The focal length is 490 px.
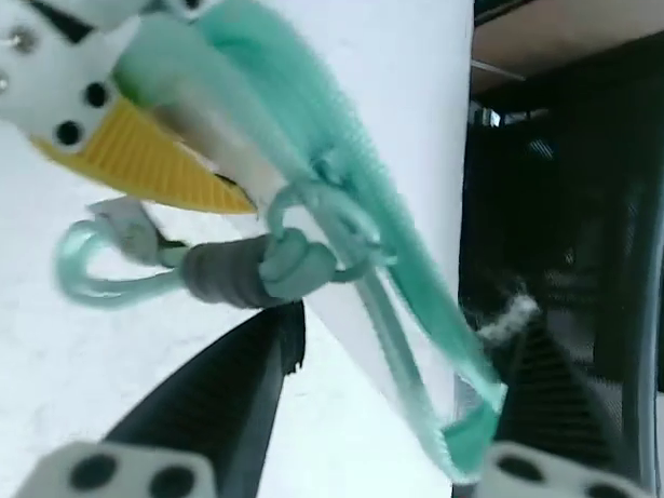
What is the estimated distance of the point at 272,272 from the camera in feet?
0.39

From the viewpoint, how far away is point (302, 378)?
44.2cm

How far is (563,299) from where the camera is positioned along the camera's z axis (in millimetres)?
620

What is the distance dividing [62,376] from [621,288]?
54.9 cm

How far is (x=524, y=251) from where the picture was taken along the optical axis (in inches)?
26.75

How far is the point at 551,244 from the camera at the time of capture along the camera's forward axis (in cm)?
64.1

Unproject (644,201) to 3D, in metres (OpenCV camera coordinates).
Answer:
(0.334, -0.051, 0.518)

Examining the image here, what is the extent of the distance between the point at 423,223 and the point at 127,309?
12.89 inches

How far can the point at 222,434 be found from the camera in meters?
0.09

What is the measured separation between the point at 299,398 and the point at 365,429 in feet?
0.33

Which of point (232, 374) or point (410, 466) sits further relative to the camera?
point (410, 466)

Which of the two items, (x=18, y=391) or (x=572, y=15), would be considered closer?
(x=18, y=391)

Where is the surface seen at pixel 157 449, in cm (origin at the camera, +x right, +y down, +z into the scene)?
(-2.9, 3.3, 8.0)

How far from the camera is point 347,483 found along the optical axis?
488 mm

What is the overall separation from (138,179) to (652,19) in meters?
1.41

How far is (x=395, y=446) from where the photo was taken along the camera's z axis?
1.764ft

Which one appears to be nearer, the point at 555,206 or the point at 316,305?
the point at 316,305
